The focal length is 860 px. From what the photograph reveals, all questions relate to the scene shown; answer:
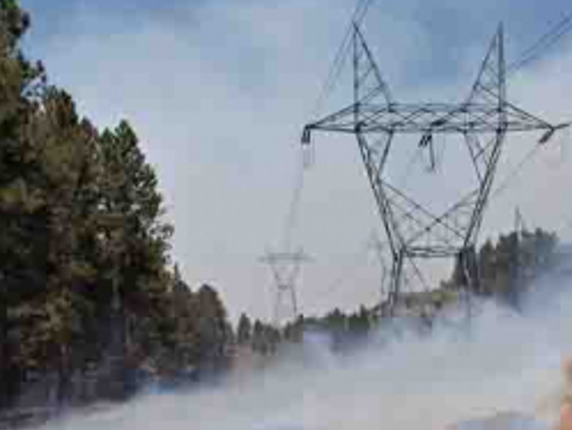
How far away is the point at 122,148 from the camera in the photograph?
53126mm

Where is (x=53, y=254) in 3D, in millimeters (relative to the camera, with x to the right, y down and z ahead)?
(-10745, 1990, 41124)

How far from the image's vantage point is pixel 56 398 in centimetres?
4696

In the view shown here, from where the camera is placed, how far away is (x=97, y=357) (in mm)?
54125

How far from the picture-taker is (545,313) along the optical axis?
83.8ft

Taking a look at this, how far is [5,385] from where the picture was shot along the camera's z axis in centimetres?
4607

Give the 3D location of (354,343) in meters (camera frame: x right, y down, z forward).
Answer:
(3.33, 6.22, 40.72)

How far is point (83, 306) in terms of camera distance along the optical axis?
46.5 meters

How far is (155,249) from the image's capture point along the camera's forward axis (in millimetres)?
53314

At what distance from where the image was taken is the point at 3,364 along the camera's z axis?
44065mm

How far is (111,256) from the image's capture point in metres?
49.7
